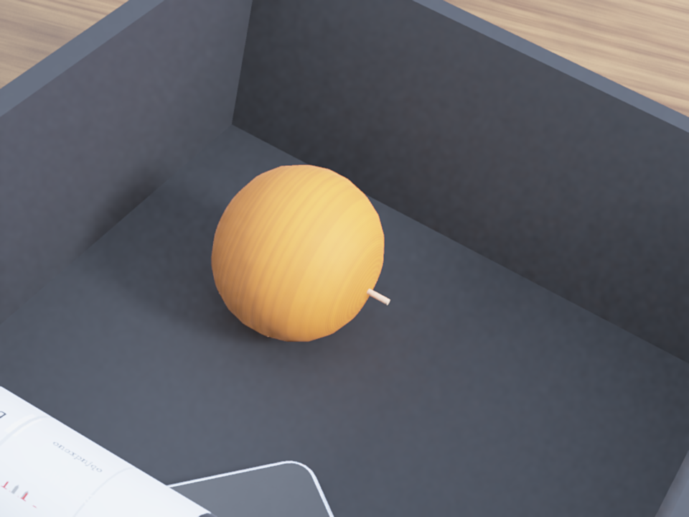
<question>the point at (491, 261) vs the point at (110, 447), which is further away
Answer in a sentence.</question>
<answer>The point at (491, 261) is the more distant one.</answer>
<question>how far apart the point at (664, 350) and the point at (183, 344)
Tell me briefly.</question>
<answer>Approximately 9.1 inches.</answer>
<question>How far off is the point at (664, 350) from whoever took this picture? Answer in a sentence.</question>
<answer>The point at (664, 350) sits about 26.4 inches away.</answer>
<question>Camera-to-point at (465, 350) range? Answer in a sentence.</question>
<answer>The depth is 25.4 inches.</answer>
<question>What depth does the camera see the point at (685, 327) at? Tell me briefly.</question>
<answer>Depth: 25.8 inches.</answer>
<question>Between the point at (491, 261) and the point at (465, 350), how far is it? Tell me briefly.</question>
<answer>~2.5 inches</answer>
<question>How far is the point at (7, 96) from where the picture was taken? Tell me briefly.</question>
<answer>Somewhere near 21.0 inches.</answer>
